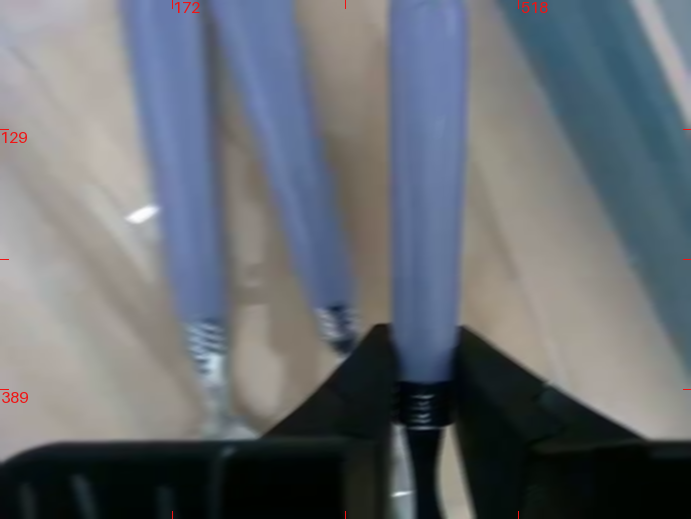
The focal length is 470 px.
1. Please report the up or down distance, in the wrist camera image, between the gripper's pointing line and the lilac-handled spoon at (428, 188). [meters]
Up by 0.039 m
